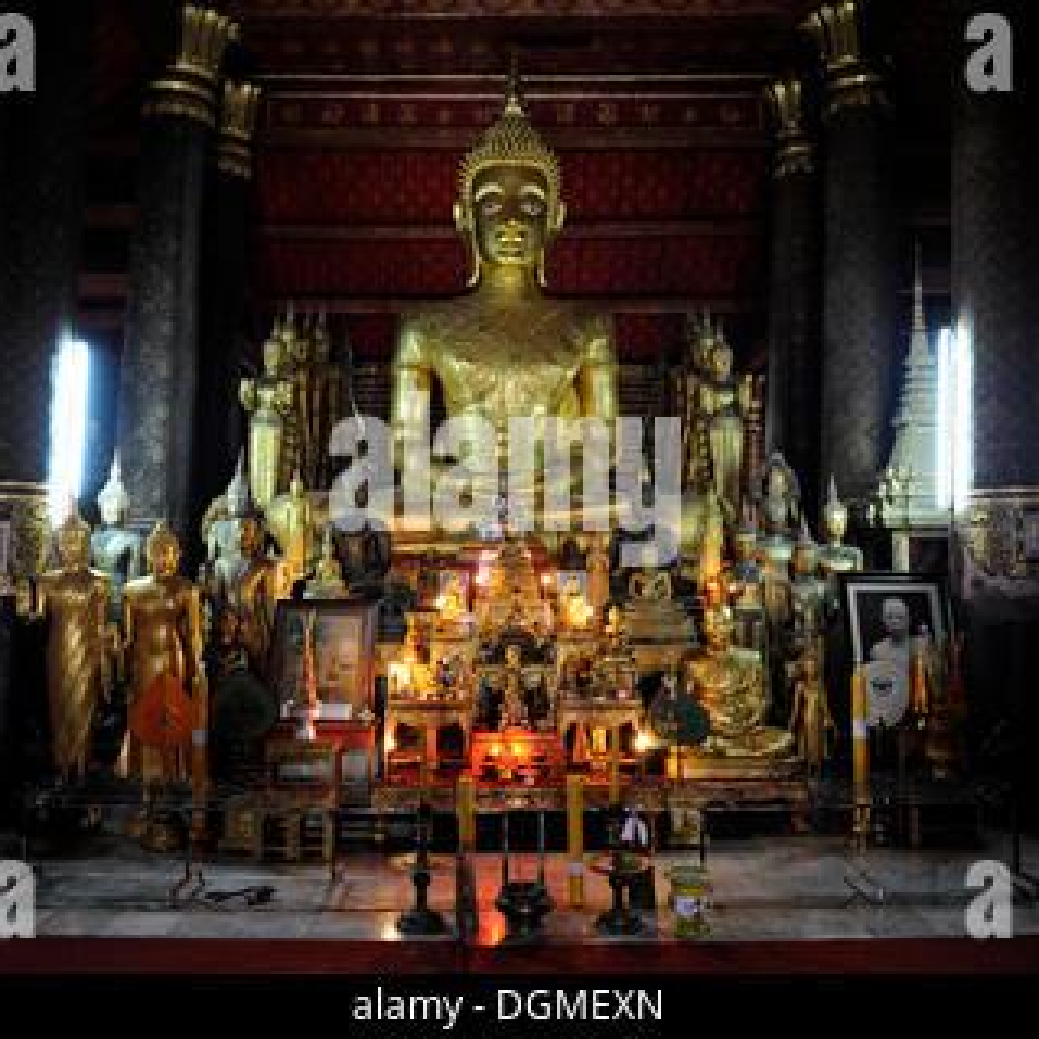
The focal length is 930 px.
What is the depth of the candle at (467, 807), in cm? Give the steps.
Edge pixels: (465, 770), (465, 853)
Physical span ~ 34.8 cm
Span in pixels = 853 - 770 = 83 px
Depth = focal length * physical span / span in pixels = 930 * 34.8 / 83 = 389.9 cm
